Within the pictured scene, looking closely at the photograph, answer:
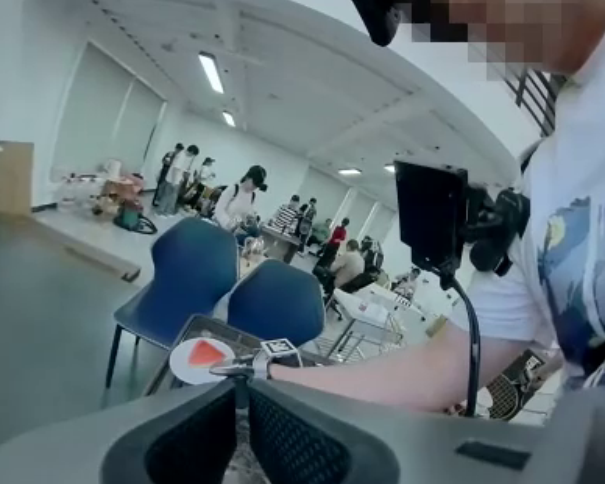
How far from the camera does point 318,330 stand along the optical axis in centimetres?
104.1

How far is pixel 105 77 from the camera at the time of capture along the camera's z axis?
8.002ft

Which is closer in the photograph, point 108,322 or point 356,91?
point 108,322

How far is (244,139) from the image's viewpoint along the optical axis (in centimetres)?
509.8

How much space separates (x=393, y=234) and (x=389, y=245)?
0.917ft

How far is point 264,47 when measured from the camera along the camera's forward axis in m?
2.312

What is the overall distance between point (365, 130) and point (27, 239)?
4.291m

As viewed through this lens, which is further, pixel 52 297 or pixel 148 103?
pixel 148 103

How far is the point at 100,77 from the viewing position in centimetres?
234.3

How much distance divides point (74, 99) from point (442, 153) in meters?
5.142

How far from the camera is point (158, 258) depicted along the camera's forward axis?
99.4 centimetres

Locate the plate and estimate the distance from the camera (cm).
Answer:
[191, 372], 43.8 cm

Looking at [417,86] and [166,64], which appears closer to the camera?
[417,86]

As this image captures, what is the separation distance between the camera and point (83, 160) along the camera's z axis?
8.789 ft

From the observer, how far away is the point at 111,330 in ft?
3.459

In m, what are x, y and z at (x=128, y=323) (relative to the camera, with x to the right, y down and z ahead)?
(-0.660, 0.318, 0.710)

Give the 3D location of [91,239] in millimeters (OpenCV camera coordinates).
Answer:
(-2547, -89, 2143)

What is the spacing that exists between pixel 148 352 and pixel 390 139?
13.226ft
